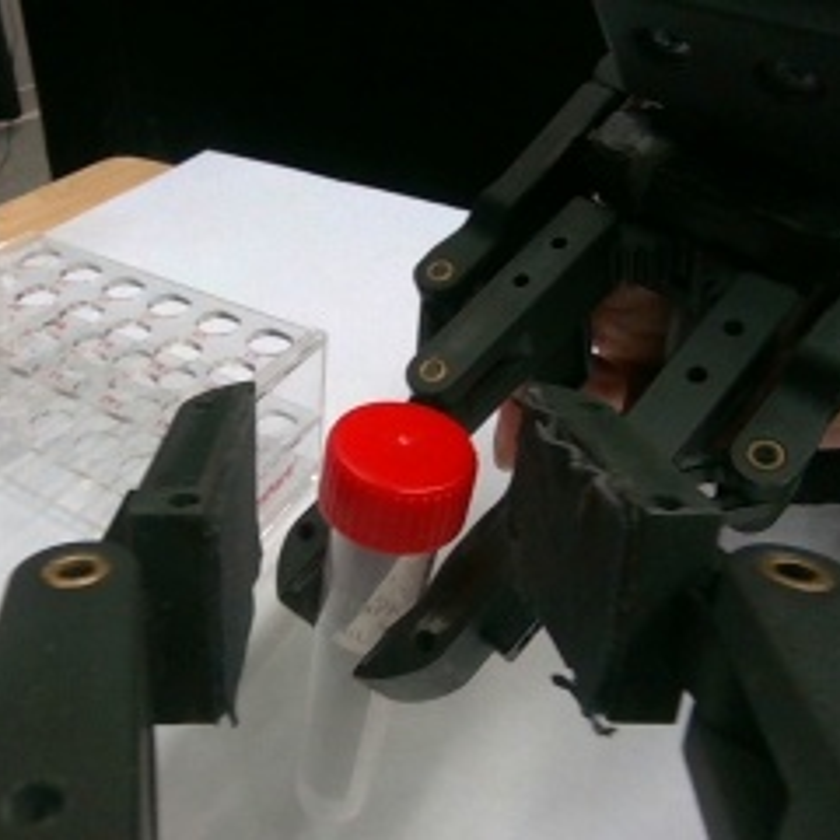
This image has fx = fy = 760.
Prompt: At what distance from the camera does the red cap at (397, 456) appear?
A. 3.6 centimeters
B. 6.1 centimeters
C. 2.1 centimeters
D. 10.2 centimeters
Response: D.

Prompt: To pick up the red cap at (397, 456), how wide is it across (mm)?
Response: 20 millimeters

